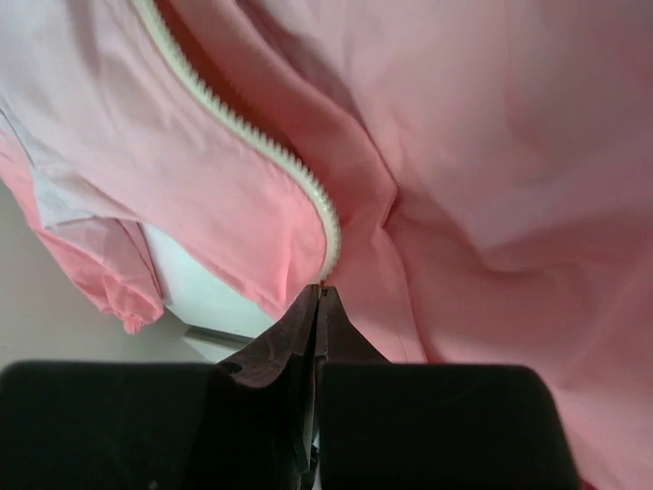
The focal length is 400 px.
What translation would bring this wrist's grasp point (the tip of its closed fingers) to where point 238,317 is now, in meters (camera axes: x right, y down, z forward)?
(-0.110, 0.071, 0.327)

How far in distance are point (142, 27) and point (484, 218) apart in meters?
0.141

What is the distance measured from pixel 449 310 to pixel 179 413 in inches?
5.99

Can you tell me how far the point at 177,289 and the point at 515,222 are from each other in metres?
0.462

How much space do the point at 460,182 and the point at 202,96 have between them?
3.99 inches

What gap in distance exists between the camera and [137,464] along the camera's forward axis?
29mm

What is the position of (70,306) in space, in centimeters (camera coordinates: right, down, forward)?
(-38.0, 9.3, 57.0)

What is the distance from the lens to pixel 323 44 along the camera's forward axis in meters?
0.142

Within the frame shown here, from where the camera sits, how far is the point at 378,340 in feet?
0.614

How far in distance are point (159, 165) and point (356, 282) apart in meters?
0.104

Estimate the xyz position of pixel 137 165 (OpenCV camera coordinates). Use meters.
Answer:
(-0.093, -0.036, 0.186)

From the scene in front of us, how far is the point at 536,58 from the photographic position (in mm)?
108

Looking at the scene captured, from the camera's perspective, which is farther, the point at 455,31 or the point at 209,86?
the point at 209,86

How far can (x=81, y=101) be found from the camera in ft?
0.579

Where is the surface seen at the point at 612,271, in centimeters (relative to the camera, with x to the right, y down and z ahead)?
(9.5, 1.0, 13.6)

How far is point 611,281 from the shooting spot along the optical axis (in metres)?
0.138

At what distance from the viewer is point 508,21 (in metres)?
0.104

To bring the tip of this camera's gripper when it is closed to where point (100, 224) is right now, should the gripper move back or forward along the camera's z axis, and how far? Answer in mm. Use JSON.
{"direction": "forward", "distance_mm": 236}

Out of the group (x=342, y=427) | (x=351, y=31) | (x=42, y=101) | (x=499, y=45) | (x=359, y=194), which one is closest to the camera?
(x=342, y=427)

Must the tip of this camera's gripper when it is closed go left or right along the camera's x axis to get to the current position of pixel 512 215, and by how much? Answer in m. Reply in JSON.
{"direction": "right", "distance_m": 0.069}

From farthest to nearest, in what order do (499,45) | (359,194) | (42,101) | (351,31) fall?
(42,101)
(359,194)
(351,31)
(499,45)

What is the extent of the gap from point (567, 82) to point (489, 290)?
8.2 cm

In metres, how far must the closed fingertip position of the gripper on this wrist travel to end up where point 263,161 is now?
0.057

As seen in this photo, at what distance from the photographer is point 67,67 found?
0.168m

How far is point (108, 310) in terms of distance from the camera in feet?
1.816

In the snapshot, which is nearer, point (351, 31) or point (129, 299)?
point (351, 31)

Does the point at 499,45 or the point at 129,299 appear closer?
the point at 499,45
